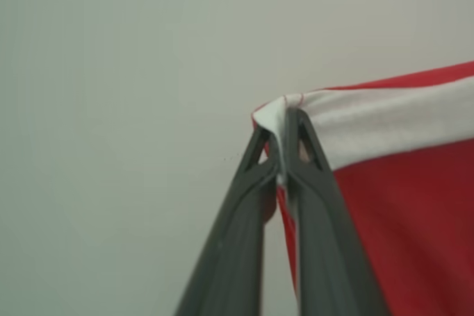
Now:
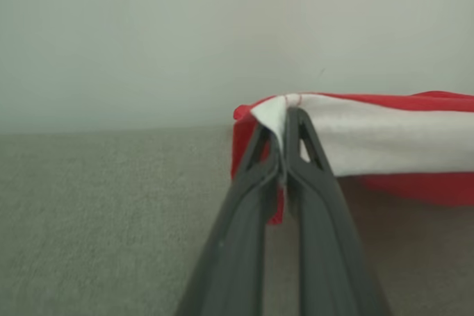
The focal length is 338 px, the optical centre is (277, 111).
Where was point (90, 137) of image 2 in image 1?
out of view
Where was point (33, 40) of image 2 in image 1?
out of view
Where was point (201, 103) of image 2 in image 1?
out of view
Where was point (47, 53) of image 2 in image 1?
out of view
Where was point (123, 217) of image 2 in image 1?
out of view
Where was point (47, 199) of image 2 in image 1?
out of view
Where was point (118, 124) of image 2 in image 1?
out of view
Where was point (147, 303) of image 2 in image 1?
out of view
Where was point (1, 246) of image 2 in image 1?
out of view
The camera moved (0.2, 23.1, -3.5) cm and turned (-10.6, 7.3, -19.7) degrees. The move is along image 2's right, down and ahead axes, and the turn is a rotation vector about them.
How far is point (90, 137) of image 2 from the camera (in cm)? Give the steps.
In image 1: out of view, so can't triangulate
Depth by eye ≈ 27.1 cm
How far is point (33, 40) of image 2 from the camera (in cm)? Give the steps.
In image 1: out of view, so can't triangulate
Depth by eye ≈ 36.8 cm
